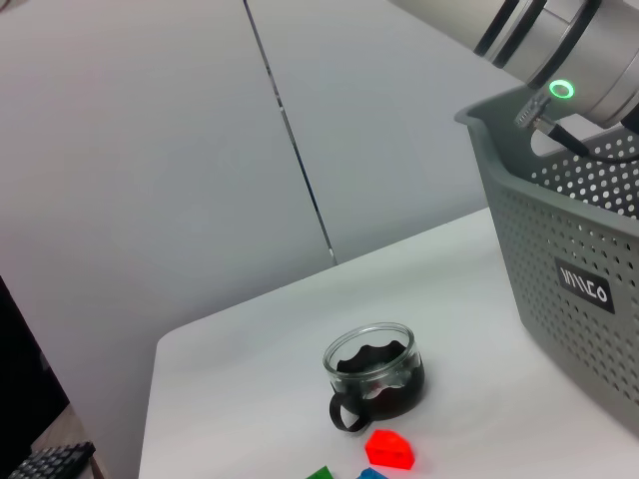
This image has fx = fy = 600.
How much is the distance from the spot at pixel (x=20, y=111) to the spot at pixel (x=12, y=48)? (in millimetres) -> Roughly 71 millimeters
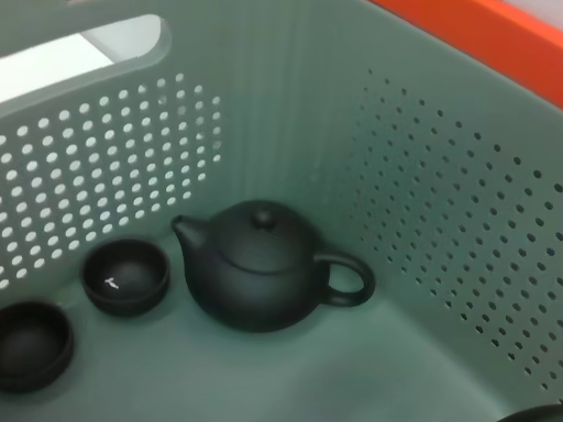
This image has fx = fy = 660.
How much is the distance from the spot at pixel (x=249, y=162) to the spot at pixel (x=223, y=353)? (in millimetres) -> Roughly 113 millimeters
